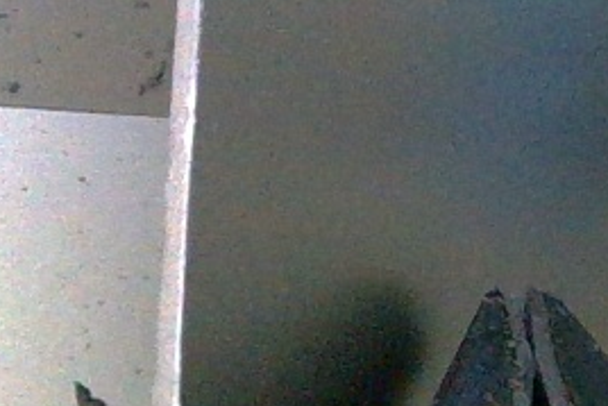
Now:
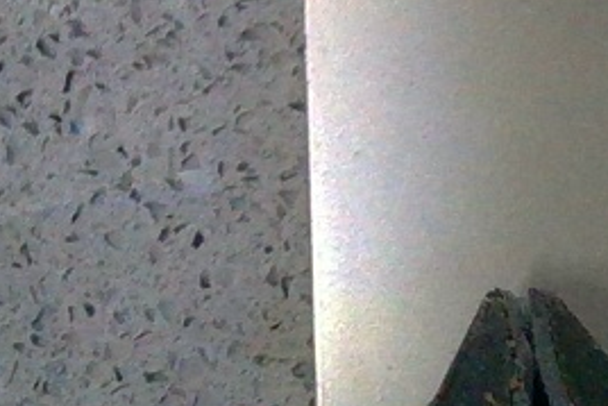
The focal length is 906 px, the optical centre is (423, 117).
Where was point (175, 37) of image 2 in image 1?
out of view
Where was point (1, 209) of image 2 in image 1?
out of view
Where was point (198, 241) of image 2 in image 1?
out of view
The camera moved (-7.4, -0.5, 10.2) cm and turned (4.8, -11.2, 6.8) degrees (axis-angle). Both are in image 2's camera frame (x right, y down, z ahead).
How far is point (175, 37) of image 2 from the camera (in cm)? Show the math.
Same point in image 1: out of view, so can't triangulate
Estimated depth: about 12.8 cm
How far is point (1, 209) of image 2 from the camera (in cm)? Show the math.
Same point in image 1: out of view, so can't triangulate
Estimated depth: about 12.3 cm
